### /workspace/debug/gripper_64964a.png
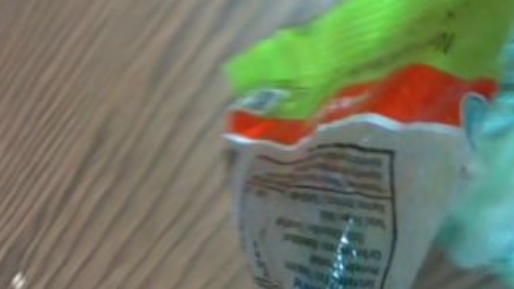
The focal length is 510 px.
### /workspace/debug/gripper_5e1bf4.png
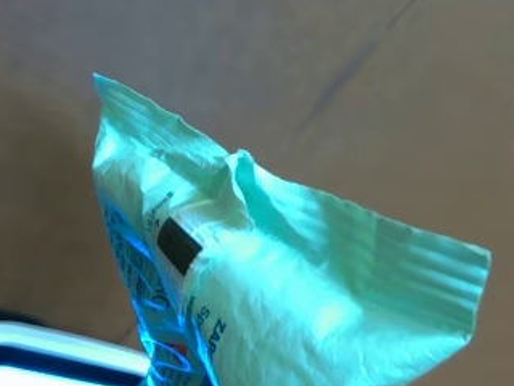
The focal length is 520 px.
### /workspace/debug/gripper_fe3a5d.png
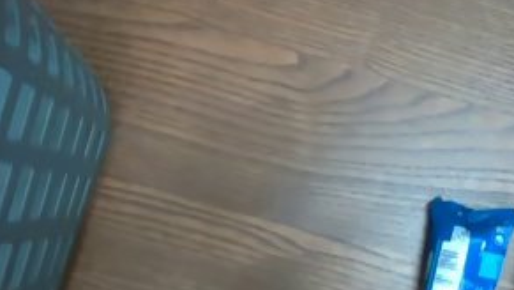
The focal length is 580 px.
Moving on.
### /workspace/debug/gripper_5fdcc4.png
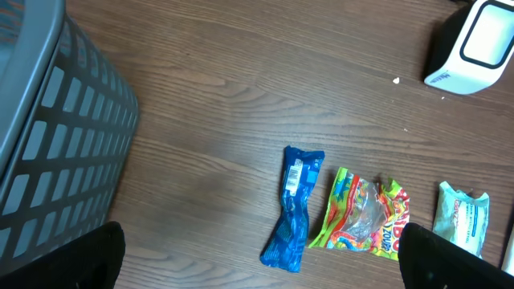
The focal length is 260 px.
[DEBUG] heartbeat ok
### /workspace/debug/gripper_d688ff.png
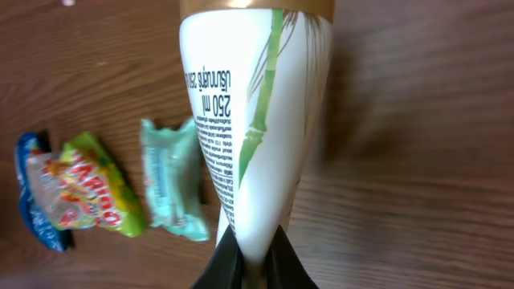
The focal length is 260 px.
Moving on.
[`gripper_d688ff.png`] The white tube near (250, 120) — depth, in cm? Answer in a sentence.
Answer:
Relative to the camera, the white tube near (250, 120) sits at a depth of 6.7cm.
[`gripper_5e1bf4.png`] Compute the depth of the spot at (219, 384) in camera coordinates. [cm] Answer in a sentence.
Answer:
Measured from the camera, the spot at (219, 384) is 7.6cm away.
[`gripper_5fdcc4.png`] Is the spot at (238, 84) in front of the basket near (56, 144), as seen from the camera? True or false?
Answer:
false
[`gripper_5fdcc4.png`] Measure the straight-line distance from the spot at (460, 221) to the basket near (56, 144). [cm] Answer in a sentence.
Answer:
As the crow flies, the spot at (460, 221) to the basket near (56, 144) is 52.0cm.
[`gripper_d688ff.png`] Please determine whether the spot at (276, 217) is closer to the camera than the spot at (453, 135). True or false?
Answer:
true
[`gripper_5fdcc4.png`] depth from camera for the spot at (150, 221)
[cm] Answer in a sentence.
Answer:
Along the camera's viewing axis, the spot at (150, 221) is 39.6cm out.
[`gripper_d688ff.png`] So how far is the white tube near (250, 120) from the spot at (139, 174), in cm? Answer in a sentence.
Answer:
Measured in 3D, the distance from the white tube near (250, 120) to the spot at (139, 174) is 29.1cm.
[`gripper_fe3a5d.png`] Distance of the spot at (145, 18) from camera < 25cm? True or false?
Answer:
false
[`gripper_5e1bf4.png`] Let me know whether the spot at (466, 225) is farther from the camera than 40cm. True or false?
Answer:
false
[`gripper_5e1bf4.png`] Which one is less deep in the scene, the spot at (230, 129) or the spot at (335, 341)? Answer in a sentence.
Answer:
Of the spot at (230, 129) and the spot at (335, 341), the one in front from the camera's view is the spot at (335, 341).
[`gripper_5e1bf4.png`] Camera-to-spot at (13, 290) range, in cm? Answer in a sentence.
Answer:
The spot at (13, 290) has a depth from the camera of 24.9cm.
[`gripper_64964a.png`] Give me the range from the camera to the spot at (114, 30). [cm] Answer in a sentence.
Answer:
The range from the camera to the spot at (114, 30) is 21.7cm.
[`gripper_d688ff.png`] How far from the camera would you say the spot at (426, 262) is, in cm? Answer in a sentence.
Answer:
Relative to the camera, the spot at (426, 262) sits at a depth of 20.7cm.
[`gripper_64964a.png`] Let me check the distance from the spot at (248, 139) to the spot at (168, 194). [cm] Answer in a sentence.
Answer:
The spot at (168, 194) lies at a distance from the spot at (248, 139) of about 4.9cm.
